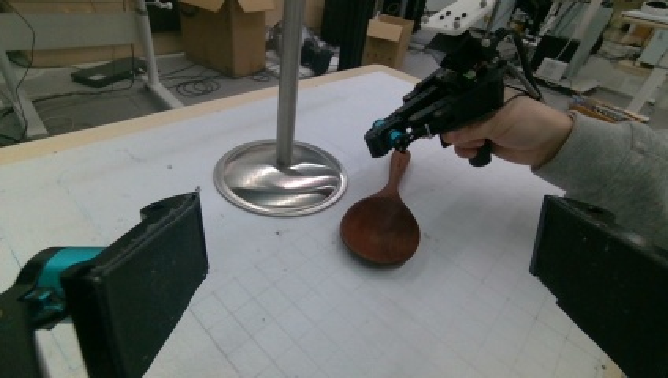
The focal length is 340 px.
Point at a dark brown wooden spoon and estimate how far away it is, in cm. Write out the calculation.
Position in the image: (378, 224)
Endpoints: (346, 214), (407, 206)
Size in pixels = sqrt((407 - 346)**2 + (214 - 206)**2) = 62 px
Real size ~ 6.1 cm
Distance = focal length * real size / size in pixels = 340 * 6.1 / 62 = 33.5 cm
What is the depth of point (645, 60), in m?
3.368
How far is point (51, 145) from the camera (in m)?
0.377
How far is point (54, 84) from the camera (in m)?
1.868
